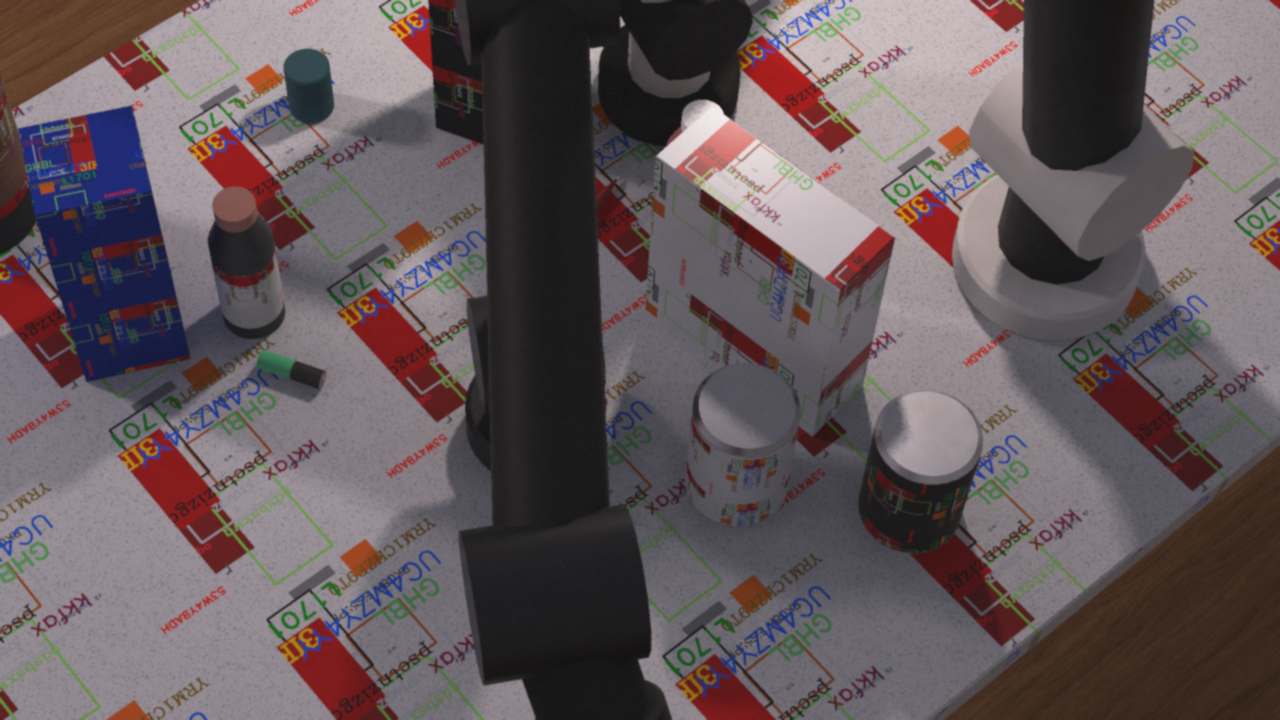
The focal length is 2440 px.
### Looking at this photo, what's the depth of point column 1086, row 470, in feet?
About 5.8 ft.

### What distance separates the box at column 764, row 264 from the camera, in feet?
About 5.4 ft.

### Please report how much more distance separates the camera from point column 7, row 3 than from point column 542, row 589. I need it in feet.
About 5.5 ft.

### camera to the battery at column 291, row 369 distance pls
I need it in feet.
About 5.8 ft.

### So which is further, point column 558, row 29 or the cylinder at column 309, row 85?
The cylinder at column 309, row 85.

